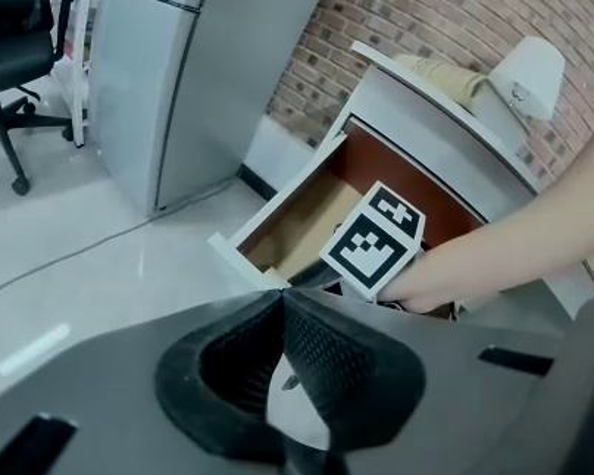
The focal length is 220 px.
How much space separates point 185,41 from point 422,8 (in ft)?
2.624

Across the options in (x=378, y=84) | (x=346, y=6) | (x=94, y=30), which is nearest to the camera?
(x=378, y=84)

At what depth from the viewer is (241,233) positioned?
25.0cm

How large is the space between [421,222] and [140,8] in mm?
707

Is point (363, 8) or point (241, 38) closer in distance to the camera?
point (241, 38)

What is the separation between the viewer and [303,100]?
82.8 centimetres

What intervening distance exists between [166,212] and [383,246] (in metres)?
0.829

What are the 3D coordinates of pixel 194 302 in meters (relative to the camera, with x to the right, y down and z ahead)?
(-0.324, 0.220, 0.685)

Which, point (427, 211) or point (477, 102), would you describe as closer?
point (477, 102)

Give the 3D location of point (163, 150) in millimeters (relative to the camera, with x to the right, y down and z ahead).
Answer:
(-386, -239, 540)

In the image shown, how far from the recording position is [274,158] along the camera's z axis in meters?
0.992

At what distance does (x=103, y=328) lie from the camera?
491mm

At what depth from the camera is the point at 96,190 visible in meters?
0.640

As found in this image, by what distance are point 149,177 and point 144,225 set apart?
0.714 feet

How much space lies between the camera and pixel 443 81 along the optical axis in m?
0.211

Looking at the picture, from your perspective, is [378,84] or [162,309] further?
[162,309]

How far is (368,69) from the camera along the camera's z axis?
0.863 feet

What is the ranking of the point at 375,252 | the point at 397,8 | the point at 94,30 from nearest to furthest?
the point at 375,252 → the point at 94,30 → the point at 397,8

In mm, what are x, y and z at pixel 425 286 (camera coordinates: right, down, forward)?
(116, 48, 194)

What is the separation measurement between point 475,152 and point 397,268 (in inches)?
9.32

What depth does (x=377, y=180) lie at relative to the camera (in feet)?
1.310

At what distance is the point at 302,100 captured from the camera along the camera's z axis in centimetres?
83.0

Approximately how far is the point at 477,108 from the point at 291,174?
0.855 metres
